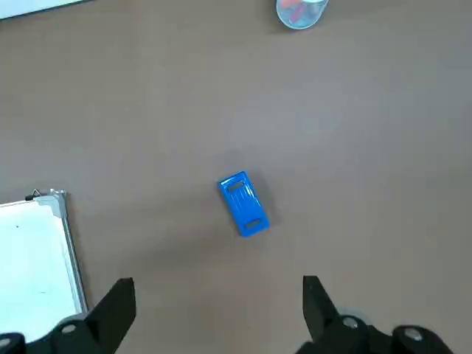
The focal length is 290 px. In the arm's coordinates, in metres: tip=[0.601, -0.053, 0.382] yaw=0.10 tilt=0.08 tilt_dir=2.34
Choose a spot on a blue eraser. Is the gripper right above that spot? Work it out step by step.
Blue eraser: at (237, 188)
Going straight down, the gripper lands at: (242, 199)
Offset right in the picture ~ -0.008 m
Offset up in the picture ~ 0.019 m
Picture right, in the arm's axes = (cos(yaw), sin(yaw)) = (cos(0.10), sin(0.10)) = (0.995, 0.100)
Picture up, in the arm's axes = (-sin(yaw), cos(yaw)) = (-0.100, 0.995)
Move = offset right * picture right + offset up * picture up = -0.008 * (0.995, 0.100) + 0.019 * (-0.100, 0.995) = (-0.010, 0.018) m
Target = tip + move = (0.601, -0.053) + (-0.010, 0.018) = (0.591, -0.035) m
Length of the move = sqrt((-0.010)**2 + 0.018**2) = 0.021 m
Lined up (within 0.02 m)? 0.021 >= 0.02, so no
